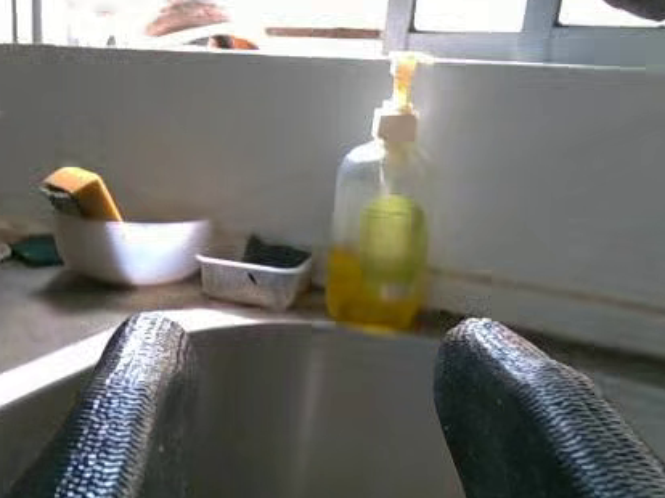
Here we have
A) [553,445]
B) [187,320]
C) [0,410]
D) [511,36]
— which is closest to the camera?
[553,445]

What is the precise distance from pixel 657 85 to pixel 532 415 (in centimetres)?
43.5

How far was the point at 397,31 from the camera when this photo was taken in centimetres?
58.2

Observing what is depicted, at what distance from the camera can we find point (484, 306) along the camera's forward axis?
50.3 centimetres

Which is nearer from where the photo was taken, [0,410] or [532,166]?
[0,410]

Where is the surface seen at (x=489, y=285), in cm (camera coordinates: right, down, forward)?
(11.6, 2.8, 50.0)

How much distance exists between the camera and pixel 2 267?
519mm

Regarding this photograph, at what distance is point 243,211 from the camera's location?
566mm

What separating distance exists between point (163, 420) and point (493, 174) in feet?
1.459

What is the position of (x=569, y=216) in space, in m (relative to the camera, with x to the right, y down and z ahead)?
(0.164, -0.022, 0.476)

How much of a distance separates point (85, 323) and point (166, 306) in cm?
6.6

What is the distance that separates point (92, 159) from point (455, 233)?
14.01 inches

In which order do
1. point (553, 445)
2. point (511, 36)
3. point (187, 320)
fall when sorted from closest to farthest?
point (553, 445)
point (187, 320)
point (511, 36)

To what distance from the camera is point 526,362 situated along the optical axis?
0.087m

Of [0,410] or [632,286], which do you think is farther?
[632,286]

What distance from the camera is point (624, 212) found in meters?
0.465

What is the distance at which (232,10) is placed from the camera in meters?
0.741

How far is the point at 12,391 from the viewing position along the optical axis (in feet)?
1.004

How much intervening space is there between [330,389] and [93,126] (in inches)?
13.91

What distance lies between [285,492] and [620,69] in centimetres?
37.1

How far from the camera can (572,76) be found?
0.467 metres

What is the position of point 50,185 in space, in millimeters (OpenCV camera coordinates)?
(-219, -50, 490)

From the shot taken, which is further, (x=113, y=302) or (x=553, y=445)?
(x=113, y=302)
